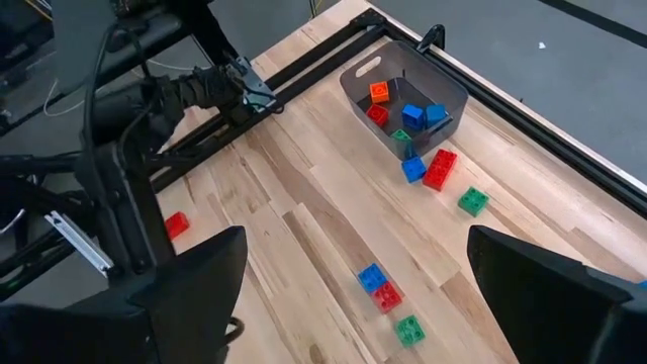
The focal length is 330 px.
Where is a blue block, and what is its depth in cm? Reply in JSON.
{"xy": [371, 277], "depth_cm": 47.7}
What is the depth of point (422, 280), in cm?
47.6
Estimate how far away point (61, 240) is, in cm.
66.8
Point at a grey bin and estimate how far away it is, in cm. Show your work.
Pixel: (423, 87)
Opposite edges: (365, 57), (446, 138)
Span in the image = √((446 − 365)² + (138 − 57)²) = 115 px
True span ≈ 21.2 cm
Distance from the camera = focal length × true span / span in the image = 330 × 21.2 / 115 = 60.8 cm
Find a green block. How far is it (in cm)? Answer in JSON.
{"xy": [409, 332], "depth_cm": 43.1}
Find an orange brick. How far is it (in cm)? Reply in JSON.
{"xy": [378, 87], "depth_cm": 62.1}
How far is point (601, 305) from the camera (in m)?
0.060
